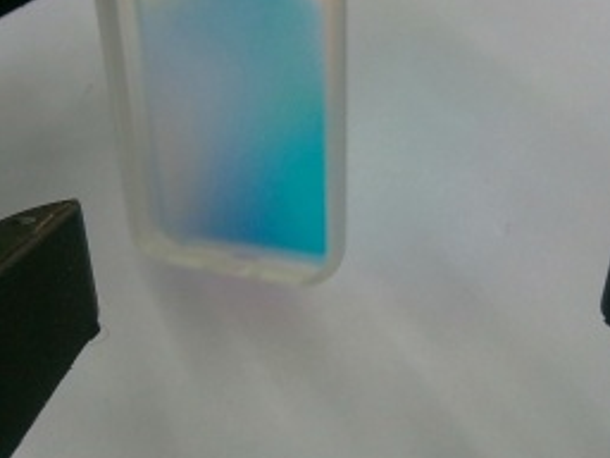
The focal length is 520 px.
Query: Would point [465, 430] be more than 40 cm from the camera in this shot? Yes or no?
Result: No
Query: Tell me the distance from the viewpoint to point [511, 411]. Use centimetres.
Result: 18.0 cm
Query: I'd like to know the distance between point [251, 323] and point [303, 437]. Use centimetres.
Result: 5.3 cm
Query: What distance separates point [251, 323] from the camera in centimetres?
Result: 22.3 cm
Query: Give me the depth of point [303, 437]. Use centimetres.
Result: 19.2 cm
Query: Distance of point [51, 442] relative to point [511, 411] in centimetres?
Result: 18.3 cm
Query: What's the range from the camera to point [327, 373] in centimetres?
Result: 20.3 cm
